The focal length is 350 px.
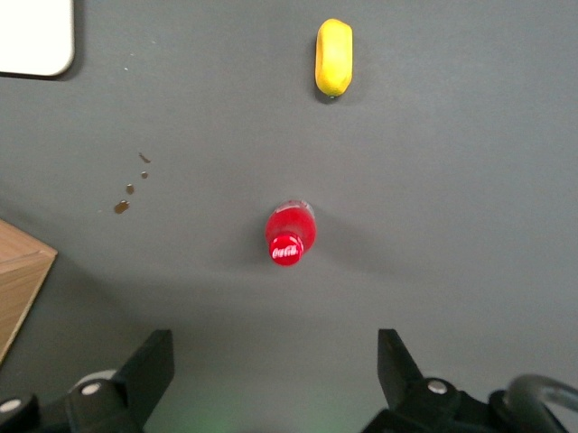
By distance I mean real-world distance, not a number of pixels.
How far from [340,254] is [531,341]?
0.970 ft

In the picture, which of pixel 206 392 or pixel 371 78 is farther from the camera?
pixel 206 392

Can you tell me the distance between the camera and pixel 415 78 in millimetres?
432

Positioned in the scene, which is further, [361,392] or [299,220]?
[361,392]

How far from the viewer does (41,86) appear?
0.442 meters

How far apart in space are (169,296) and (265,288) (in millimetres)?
135

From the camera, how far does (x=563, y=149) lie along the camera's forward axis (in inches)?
17.35

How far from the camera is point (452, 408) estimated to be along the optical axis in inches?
3.41

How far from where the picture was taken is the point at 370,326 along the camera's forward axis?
48.0 centimetres

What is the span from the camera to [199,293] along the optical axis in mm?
478

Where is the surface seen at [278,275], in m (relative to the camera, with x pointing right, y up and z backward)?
(-0.020, -0.080, -0.472)

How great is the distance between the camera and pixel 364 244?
0.463 m

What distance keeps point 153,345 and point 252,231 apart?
338 mm

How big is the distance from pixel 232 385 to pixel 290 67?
44.3cm

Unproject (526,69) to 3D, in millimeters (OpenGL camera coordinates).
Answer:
(290, 184, -428)

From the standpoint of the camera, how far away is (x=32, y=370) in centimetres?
49.9

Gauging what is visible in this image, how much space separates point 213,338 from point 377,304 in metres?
0.232

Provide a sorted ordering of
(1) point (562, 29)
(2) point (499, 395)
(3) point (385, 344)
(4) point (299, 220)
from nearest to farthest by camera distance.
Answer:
1. (2) point (499, 395)
2. (3) point (385, 344)
3. (4) point (299, 220)
4. (1) point (562, 29)

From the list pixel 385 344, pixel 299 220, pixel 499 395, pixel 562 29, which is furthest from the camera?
pixel 562 29

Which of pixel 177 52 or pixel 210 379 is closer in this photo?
pixel 177 52

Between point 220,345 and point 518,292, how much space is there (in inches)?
16.40

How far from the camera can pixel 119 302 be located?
1.581ft

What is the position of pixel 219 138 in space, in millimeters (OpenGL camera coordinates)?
(-94, 101, -447)
